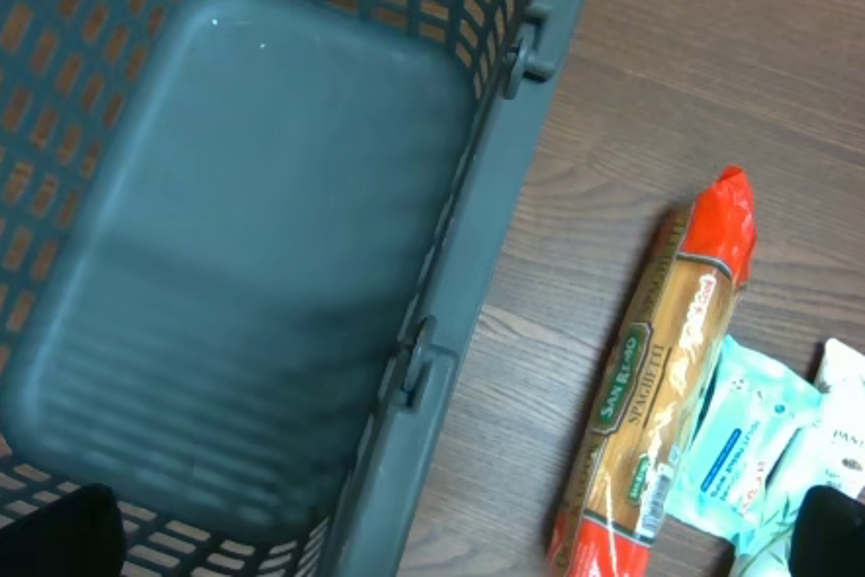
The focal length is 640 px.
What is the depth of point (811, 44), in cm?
50.6
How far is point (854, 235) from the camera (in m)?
0.481
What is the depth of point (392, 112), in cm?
45.4
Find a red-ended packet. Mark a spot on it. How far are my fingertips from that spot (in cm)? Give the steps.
Where the fingertips would meet: at (440, 522), depth ~ 9.5 cm
Red-ended packet: at (664, 355), depth ~ 40.8 cm
Forward = object depth - fingertip depth = 40.8 - 9.5 = 31.3 cm
Right of the fingertips ~ 14.1 cm
Down from the fingertips ~ 0.3 cm
Distance = sqrt(forward**2 + right**2 + down**2) = sqrt(31.3**2 + 14.1**2 + 0.3**2) = 34.3 cm
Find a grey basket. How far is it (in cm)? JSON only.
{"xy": [177, 145], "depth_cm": 44.4}
